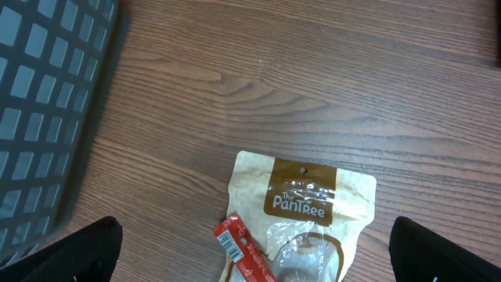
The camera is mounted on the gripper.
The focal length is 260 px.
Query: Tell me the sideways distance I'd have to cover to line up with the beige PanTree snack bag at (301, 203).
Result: right 55 mm
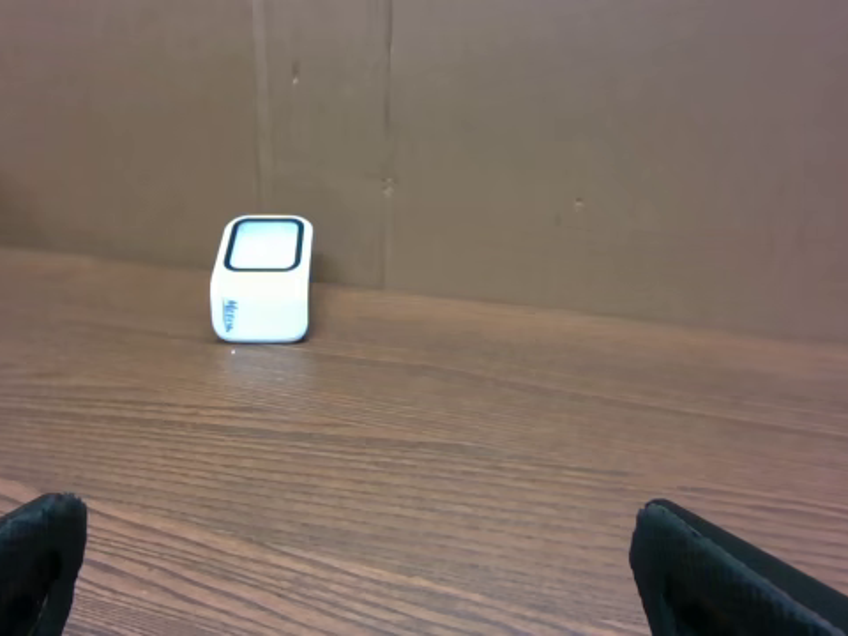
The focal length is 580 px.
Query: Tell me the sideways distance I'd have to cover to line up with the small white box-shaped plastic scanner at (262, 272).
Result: left 92 mm
